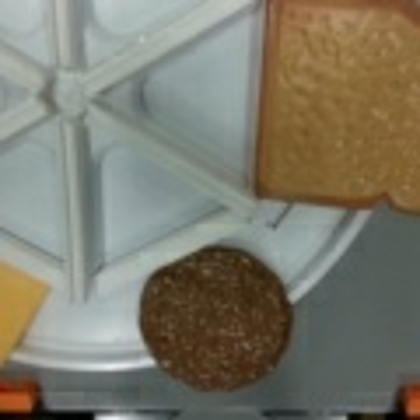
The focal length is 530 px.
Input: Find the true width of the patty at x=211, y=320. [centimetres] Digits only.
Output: 6.8
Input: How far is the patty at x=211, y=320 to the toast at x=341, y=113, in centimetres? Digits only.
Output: 11.3
